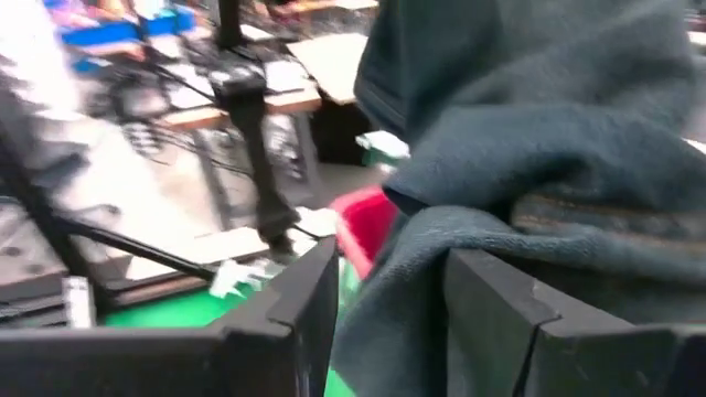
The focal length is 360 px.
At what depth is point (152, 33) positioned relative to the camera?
258.0 cm

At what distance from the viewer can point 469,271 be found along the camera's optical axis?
8.3 centimetres

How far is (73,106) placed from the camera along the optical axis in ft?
8.618

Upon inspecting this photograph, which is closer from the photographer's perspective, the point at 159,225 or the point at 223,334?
the point at 223,334

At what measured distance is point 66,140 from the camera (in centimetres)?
255.1

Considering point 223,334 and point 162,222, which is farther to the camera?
point 162,222

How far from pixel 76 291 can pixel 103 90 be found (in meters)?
2.542

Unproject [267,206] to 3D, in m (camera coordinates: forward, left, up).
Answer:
(0.683, 0.161, -0.015)

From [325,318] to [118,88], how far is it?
123.20 inches

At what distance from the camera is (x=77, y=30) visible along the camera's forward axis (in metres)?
2.531

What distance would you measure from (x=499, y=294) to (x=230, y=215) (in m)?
2.350

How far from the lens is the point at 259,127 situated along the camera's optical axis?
1.942 feet

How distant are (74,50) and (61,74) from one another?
20.2 centimetres

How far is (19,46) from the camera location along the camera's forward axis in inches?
94.65

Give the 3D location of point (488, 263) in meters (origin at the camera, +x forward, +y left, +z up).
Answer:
(0.084, -0.032, -0.015)

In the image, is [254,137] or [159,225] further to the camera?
[159,225]

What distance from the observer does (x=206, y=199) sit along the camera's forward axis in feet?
7.878
